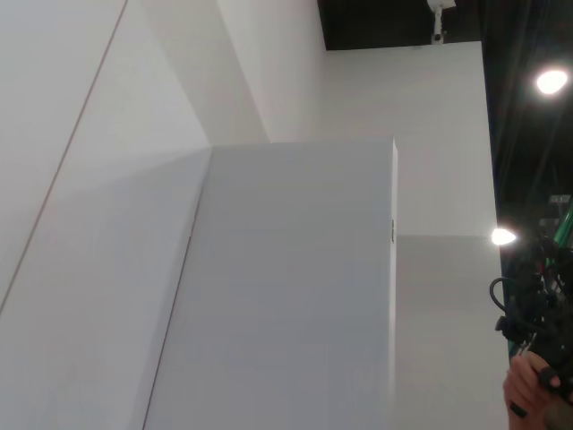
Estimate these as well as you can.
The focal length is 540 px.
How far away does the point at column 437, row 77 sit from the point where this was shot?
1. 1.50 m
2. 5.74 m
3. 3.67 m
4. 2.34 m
4
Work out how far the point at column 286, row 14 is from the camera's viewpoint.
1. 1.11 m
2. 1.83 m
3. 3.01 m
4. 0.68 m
2
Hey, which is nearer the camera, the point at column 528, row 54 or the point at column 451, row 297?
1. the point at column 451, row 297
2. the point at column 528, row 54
1
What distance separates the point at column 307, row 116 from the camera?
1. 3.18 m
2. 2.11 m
2
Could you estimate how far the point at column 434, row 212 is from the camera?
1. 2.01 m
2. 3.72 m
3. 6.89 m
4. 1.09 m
1
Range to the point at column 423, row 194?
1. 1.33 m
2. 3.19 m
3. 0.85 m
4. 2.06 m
4
